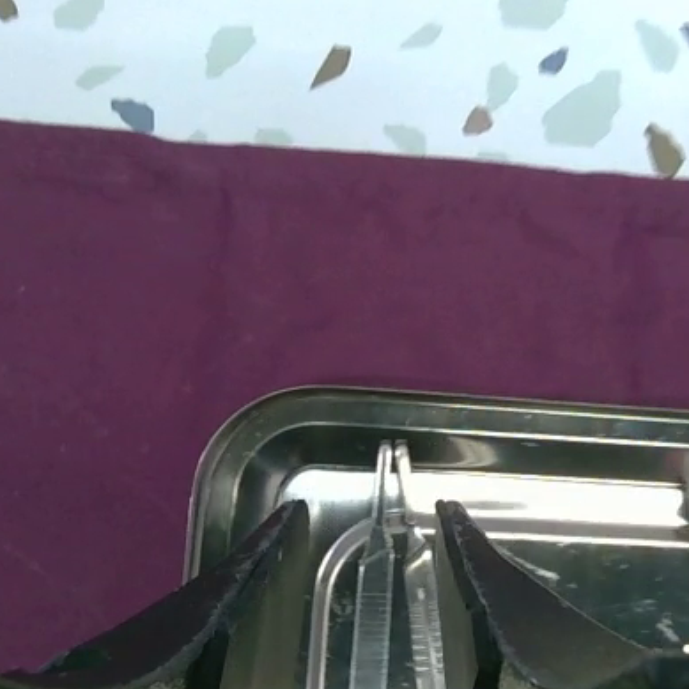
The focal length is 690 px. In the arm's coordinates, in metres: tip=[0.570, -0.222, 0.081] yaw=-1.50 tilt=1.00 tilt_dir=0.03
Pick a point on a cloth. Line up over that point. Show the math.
Cloth: pixel (64, 301)
Where the gripper would land: (370, 508)
Offset right in the image ≈ -0.093 m
Offset up in the image ≈ 0.062 m
Image right, in the arm's axes = (cos(yaw), sin(yaw)) = (cos(-1.50), sin(-1.50)) = (0.071, -0.997)
Image up, in the arm's axes = (-sin(yaw), cos(yaw)) = (0.997, 0.071)
Move = offset right · image right + offset up · image up = -0.093 · (0.071, -0.997) + 0.062 · (0.997, 0.071) = (0.055, 0.097) m
Goal = tip + move = (0.570, -0.222) + (0.055, 0.097) = (0.625, -0.125) m
Length of the move = √(0.055² + 0.097²) = 0.112 m
Already lined up (within 0.02 m)? 0.112 ≥ 0.02, so no
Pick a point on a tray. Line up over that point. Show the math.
Tray: pixel (571, 486)
Where the gripper would land: (370, 508)
Offset right in the image ≈ 0.061 m
Offset up in the image ≈ 0.007 m
Image right, in the arm's axes = (cos(yaw), sin(yaw)) = (cos(-1.50), sin(-1.50)) = (0.071, -0.997)
Image up, in the arm's axes = (-sin(yaw), cos(yaw)) = (0.997, 0.071)
Move = offset right · image right + offset up · image up = 0.061 · (0.071, -0.997) + 0.007 · (0.997, 0.071) = (0.011, -0.060) m
Goal = tip + move = (0.570, -0.222) + (0.011, -0.060) = (0.581, -0.282) m
Length of the move = √(0.011² + (-0.060)²) = 0.061 m
Already lined up (within 0.02 m)? 0.061 ≥ 0.02, so no
